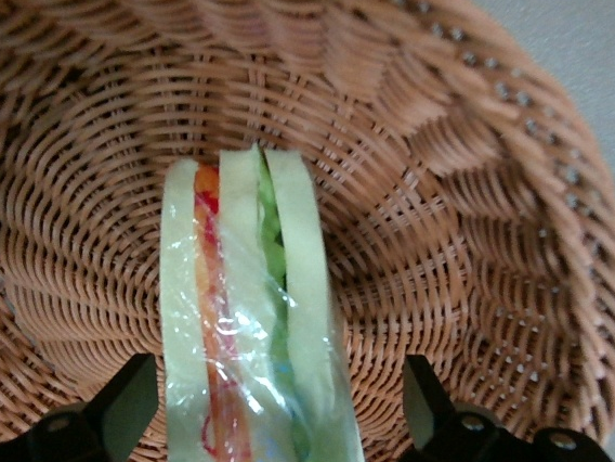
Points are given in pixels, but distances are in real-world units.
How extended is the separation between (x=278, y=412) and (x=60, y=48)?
13.3cm

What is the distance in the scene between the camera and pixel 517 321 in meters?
0.15

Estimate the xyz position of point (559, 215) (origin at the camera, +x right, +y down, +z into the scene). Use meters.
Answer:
(0.065, -0.004, 0.107)

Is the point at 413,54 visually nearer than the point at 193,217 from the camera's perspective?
Yes

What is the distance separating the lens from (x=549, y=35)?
0.453 ft

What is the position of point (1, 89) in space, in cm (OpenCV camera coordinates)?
(-10.7, -5.0, 14.8)

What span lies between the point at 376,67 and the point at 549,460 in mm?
104

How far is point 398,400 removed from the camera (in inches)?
7.96

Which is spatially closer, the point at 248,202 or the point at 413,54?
the point at 413,54

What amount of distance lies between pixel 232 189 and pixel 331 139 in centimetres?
4.2

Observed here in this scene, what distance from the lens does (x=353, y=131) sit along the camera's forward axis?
0.484ft

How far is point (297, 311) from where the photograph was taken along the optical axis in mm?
121

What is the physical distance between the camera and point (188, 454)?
111mm

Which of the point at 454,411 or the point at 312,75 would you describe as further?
the point at 312,75

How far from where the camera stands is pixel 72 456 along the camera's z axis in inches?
3.69

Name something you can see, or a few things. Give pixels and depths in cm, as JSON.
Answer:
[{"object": "sandwich", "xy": [249, 329], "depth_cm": 11.8}, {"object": "reddish-brown wicker basket", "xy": [474, 231], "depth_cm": 15.1}]

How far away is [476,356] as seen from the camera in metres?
0.18

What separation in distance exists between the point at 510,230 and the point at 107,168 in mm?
149
